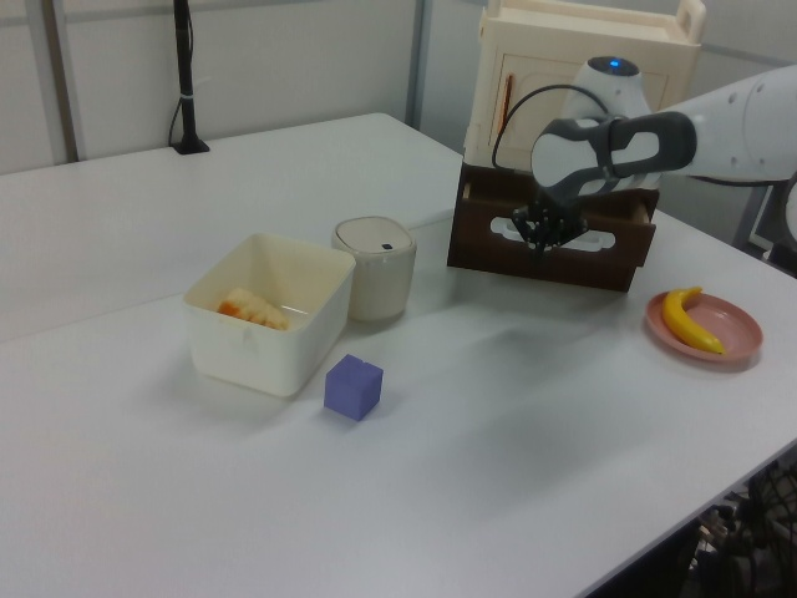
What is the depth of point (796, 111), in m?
0.68
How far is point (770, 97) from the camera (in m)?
0.71
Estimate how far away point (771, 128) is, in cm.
70.8
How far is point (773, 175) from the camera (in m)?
0.74
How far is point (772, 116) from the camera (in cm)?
70.5
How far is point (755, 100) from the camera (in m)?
0.73
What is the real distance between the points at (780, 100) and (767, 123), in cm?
2.3
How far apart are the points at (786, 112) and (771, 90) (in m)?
0.03
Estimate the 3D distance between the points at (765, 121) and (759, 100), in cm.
2.5
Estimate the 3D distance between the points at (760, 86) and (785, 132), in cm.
6.3
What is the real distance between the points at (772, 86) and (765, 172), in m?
0.08
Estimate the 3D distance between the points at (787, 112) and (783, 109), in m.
0.006
